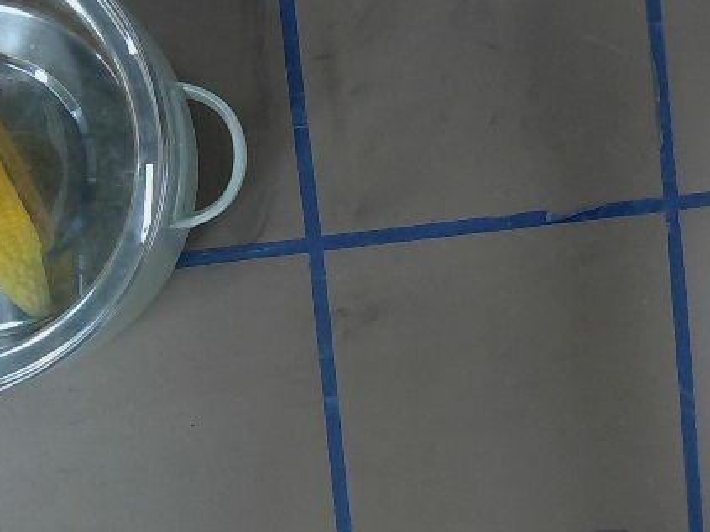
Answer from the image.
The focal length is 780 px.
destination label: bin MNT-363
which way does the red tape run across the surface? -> the tape is actually blue, not red, and it runs both up-down and side to side.
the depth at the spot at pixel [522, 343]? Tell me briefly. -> The depth of the spot at pixel [522, 343] is 52.2 centimetres.
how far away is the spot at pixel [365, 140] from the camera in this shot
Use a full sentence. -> The camera is separated from the spot at pixel [365, 140] by 50.2 centimetres.
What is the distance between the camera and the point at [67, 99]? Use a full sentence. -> In this image, the depth of the point at [67, 99] is roughly 41.2 centimetres.
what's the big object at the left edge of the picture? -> it's a round pot-like container with a loop handle, and it's partly cut off by the edge.
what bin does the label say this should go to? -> it should go to bin MNT-363.
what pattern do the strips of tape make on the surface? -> the tape strips cross each other to make a grid.
